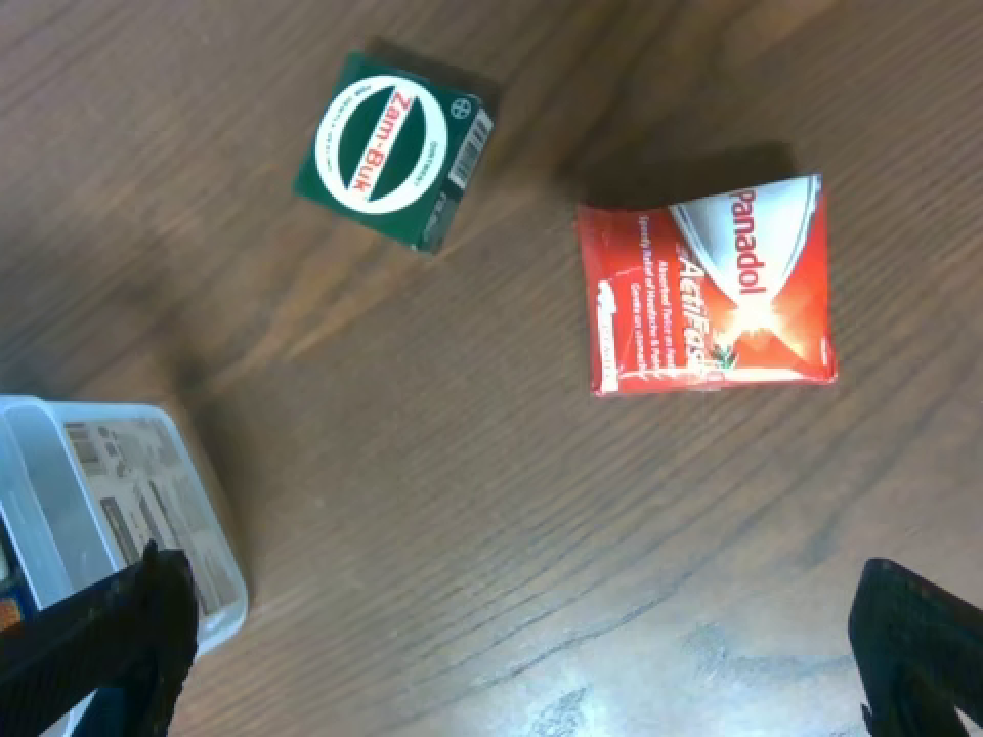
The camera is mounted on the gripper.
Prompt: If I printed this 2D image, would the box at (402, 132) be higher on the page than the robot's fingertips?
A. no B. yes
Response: B. yes

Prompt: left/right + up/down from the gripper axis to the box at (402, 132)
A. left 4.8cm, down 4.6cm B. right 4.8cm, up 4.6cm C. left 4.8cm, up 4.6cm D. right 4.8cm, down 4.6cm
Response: C. left 4.8cm, up 4.6cm

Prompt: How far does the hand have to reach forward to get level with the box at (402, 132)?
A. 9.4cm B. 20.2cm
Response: B. 20.2cm

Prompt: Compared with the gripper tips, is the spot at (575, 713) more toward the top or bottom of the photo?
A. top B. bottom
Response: B. bottom

